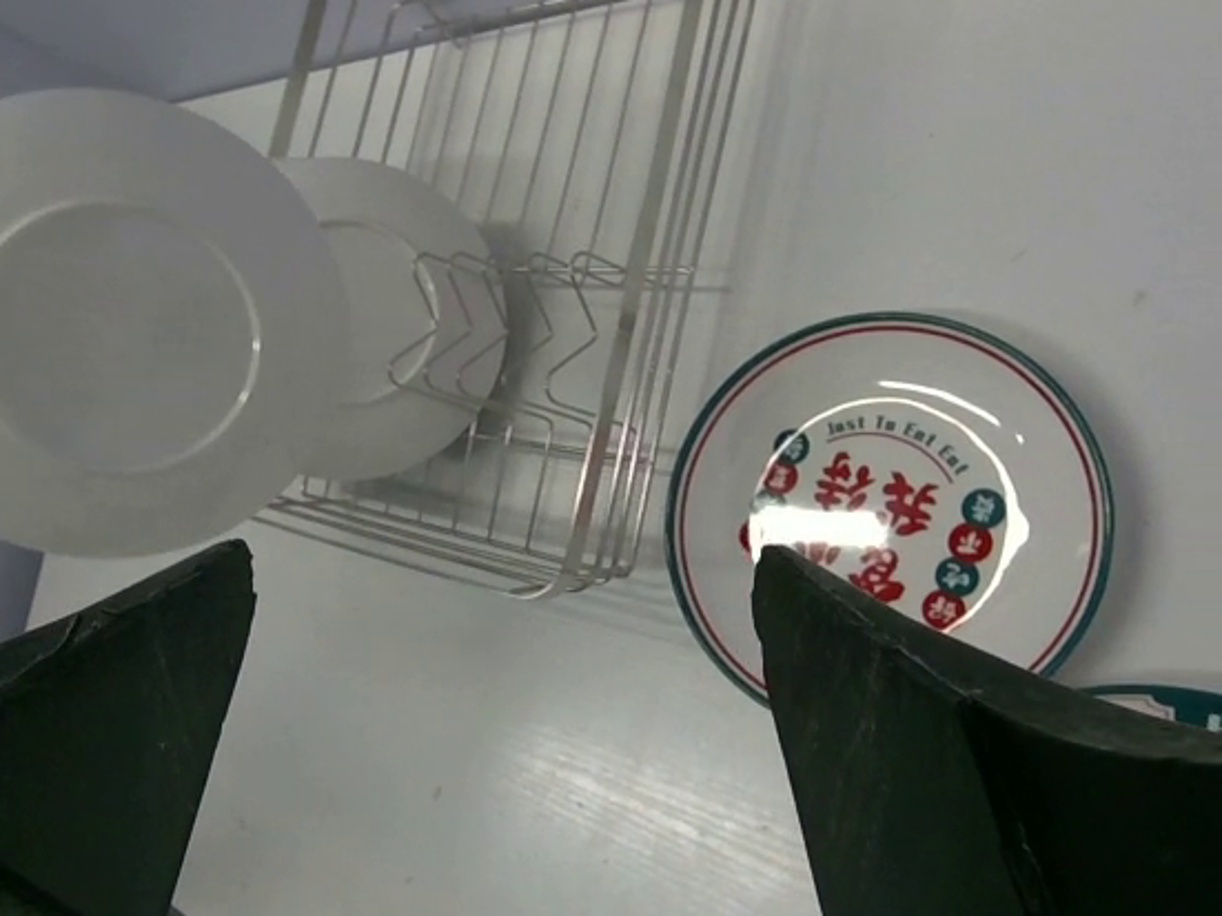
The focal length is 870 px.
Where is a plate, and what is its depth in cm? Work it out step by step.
Position in the image: (899, 446)
Opposite edges: (669, 518), (1106, 480)
Size in pixels = sqrt((1106 - 669)^2 + (518 - 480)^2) = 439 px
Actual size: about 19.6 cm
Depth = focal length * actual size / size in pixels = 870 * 19.6 / 439 = 38.8 cm
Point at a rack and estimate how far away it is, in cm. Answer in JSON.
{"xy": [544, 72], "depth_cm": 60.2}
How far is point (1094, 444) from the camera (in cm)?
35.6
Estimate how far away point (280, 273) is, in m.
0.38
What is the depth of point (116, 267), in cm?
35.1
